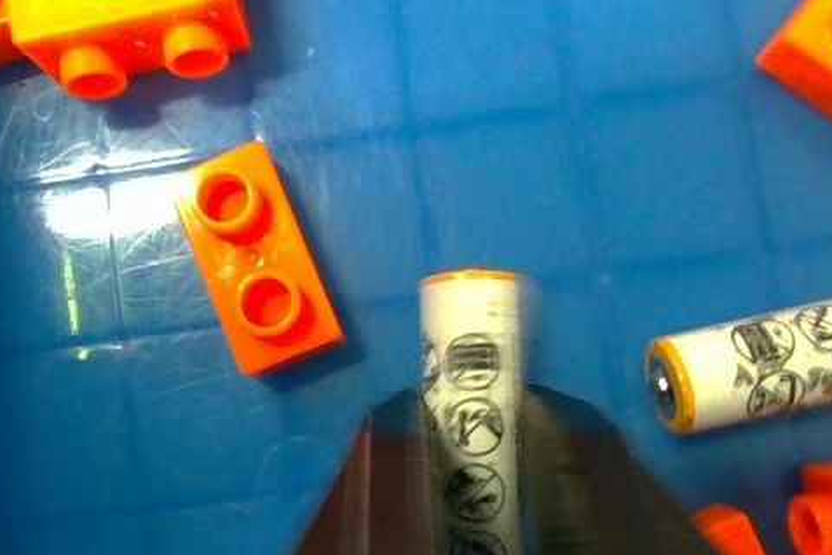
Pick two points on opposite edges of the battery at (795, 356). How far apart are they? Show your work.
True span: about 1.5 cm
Edge pixels: (785, 310), (807, 407)
Apparent span = sqrt((807 - 785)^2 + (407 - 310)^2) = 99 px
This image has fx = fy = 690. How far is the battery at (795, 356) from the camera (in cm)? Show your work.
Distance from the camera = focal length * true span / apparent span = 690 * 1.5 / 99 = 10.5 cm
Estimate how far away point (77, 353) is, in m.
0.108
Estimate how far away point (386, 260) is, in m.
0.109
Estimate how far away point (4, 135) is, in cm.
10.8
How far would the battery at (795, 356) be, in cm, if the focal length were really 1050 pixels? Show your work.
Distance from the camera = focal length * true span / apparent span = 1050 * 1.5 / 99 = 15.9 cm
